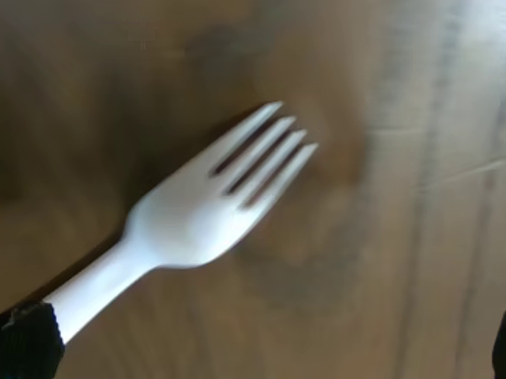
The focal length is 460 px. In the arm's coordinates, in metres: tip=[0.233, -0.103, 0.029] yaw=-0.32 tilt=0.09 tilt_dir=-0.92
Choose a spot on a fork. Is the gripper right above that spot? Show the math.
Fork: at (198, 213)
Spot straight below the gripper: (260, 228)
Offset right in the image ≈ -0.017 m
Offset up in the image ≈ 0.009 m
Image right, in the arm's axes = (cos(yaw), sin(yaw)) = (cos(-0.32), sin(-0.32)) = (0.949, -0.315)
Image up, in the arm's axes = (-sin(yaw), cos(yaw)) = (0.315, 0.949)
Move = offset right × image right + offset up × image up = -0.017 × (0.949, -0.315) + 0.009 × (0.315, 0.949) = (-0.013, 0.014) m
Target = tip + move = (0.233, -0.103) + (-0.013, 0.014) = (0.220, -0.089) m
Length of the move = √((-0.013)² + 0.014²) = 0.019 m
Lined up (within 0.02 m)? 0.019 < 0.02, so yes
